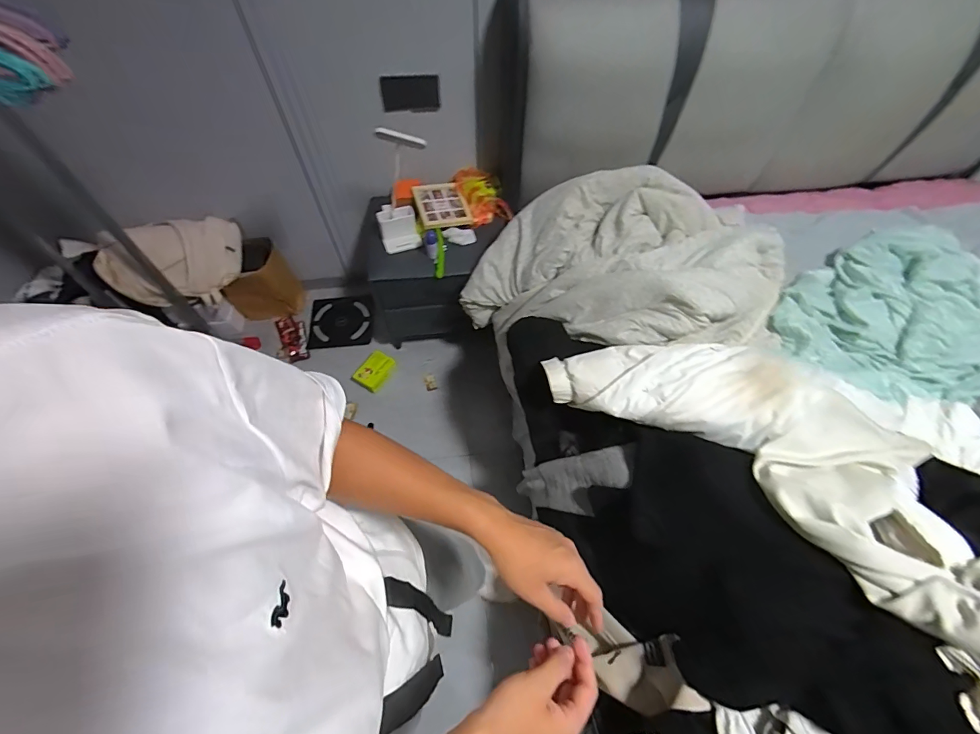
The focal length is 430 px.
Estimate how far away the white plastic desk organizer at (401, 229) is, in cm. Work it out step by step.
Edge pixels: (388, 204), (401, 252)
True size ~ 17.1 cm
Size in the image = sqrt((401 - 388)**2 + (252 - 204)**2) = 50 px
Distance from the camera = focal length * true size / size in the image = 430 * 17.1 / 50 = 147.1 cm
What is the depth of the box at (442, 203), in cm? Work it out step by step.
Edge pixels: (415, 206), (468, 206)
True size ~ 18.5 cm
Size in the image = 468 - 415 = 53 px
Distance from the camera = focal length * true size / size in the image = 430 * 18.5 / 53 = 150.1 cm
